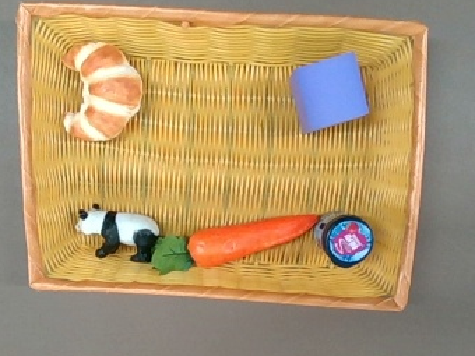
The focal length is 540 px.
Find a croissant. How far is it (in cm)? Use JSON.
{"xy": [113, 85], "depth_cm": 53.7}
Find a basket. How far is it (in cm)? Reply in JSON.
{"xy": [213, 152], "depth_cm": 59.5}
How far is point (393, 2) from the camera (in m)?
0.57
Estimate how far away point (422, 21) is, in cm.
57.0
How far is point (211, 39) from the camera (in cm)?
54.2
